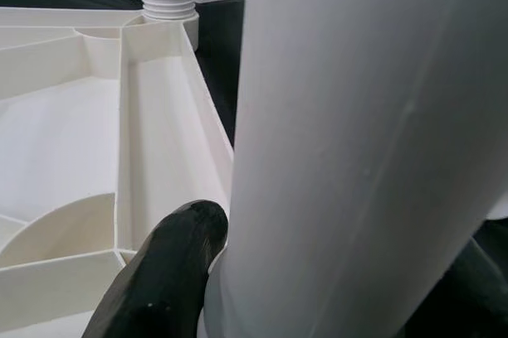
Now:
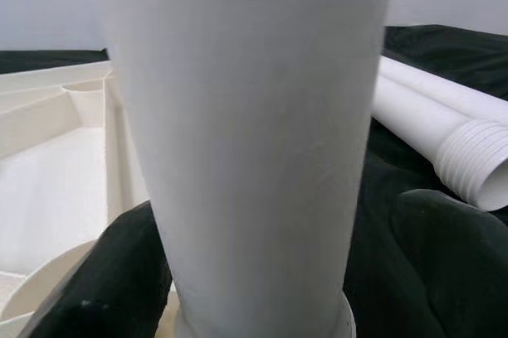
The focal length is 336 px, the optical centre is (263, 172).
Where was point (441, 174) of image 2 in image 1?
hidden
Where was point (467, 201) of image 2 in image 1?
hidden
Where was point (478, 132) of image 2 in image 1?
hidden
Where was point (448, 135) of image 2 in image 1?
hidden
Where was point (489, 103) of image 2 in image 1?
out of view
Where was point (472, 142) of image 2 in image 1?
hidden
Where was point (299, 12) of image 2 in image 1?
out of view
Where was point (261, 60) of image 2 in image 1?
out of view
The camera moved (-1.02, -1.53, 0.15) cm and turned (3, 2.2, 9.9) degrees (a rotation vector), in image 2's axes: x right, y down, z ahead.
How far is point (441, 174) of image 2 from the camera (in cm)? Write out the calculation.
In image 1: hidden, so can't triangulate
Depth ≈ 20.6 cm
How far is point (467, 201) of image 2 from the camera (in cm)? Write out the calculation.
In image 1: hidden, so can't triangulate
Depth ≈ 18.9 cm
